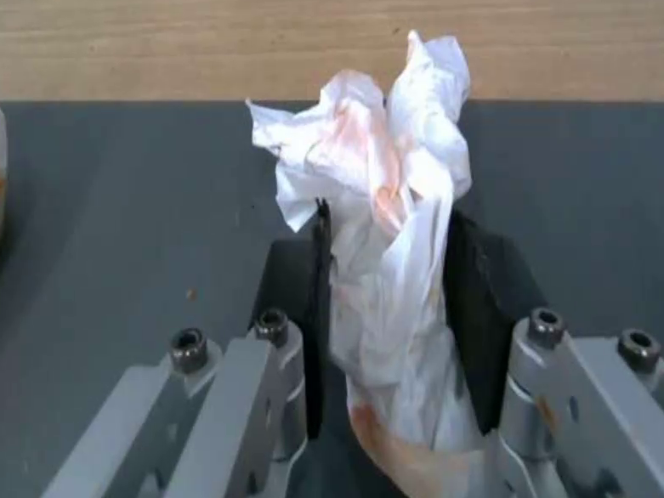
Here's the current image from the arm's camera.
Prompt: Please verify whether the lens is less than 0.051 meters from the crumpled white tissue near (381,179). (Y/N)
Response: N

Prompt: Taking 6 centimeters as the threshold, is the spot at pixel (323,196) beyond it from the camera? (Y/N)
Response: Y

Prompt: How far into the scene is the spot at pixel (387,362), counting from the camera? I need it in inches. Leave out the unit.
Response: 4.2

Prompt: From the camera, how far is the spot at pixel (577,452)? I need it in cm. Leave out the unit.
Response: 7.1

